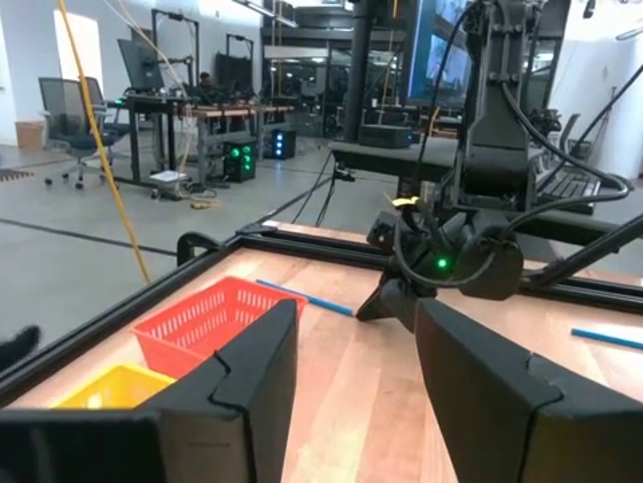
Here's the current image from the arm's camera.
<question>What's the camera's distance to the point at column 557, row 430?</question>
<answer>2.1 inches</answer>
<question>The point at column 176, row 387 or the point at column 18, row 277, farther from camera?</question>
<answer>the point at column 18, row 277</answer>
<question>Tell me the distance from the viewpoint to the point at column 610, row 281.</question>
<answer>28.0 inches</answer>
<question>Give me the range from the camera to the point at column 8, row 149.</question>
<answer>221.1 inches</answer>
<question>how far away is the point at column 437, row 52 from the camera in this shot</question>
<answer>42.2 inches</answer>
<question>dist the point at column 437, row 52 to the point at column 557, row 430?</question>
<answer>45.6 inches</answer>
